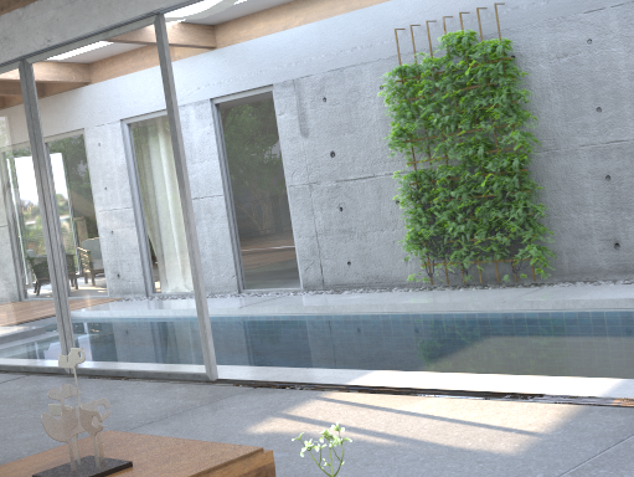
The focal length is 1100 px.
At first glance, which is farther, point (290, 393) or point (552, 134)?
point (552, 134)

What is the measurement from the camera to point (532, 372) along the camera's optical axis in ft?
24.0

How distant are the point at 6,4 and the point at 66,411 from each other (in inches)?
215

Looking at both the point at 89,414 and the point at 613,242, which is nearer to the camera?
the point at 89,414

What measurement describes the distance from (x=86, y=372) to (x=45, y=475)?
483 cm

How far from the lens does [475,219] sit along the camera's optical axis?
11.2 metres

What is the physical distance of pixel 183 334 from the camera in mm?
8290

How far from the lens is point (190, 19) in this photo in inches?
482

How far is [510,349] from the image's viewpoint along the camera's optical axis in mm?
8180

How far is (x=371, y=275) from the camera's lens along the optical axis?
40.6ft

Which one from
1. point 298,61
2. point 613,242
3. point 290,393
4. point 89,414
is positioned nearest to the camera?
point 89,414

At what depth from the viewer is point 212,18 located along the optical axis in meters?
13.1

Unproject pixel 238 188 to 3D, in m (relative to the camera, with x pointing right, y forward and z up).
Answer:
(-0.98, 13.68, 0.63)

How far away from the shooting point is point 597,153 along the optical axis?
34.1ft

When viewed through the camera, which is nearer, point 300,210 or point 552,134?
point 552,134

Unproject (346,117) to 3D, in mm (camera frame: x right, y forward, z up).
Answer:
(324, 12281, 1345)

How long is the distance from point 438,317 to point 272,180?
3.77 metres

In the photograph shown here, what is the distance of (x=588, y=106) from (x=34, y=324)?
543 cm

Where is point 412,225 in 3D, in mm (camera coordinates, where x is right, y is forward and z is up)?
(980, 11583, 138)

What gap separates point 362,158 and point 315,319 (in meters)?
2.08

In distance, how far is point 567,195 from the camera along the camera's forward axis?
10660 mm

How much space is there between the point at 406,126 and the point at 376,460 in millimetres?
6409

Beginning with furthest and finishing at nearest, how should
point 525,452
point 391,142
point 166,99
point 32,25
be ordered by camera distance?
1. point 391,142
2. point 32,25
3. point 166,99
4. point 525,452
